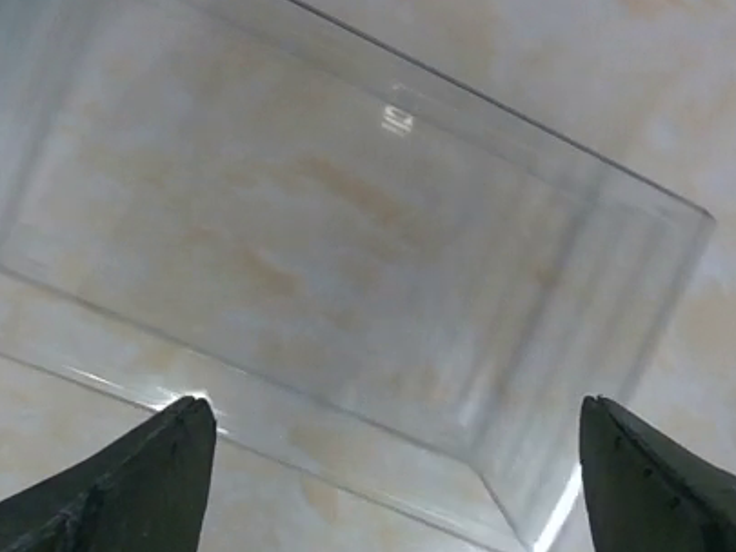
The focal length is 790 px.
The actual distance between the spot at column 369, row 295 and the spot at column 460, row 331 is close to 4.6 cm.
The spot at column 462, row 142 is at a depth of 35.1 cm.
The estimated depth of the spot at column 268, row 140 from the camera is 34.4 cm.
In this image, the depth of the spot at column 222, row 532 is roughly 36.2 cm.
The spot at column 24, row 182 appears at a camera distance of 33.7 cm.
From the viewpoint of this photo, the spot at column 460, row 331 is 36.1 cm away.
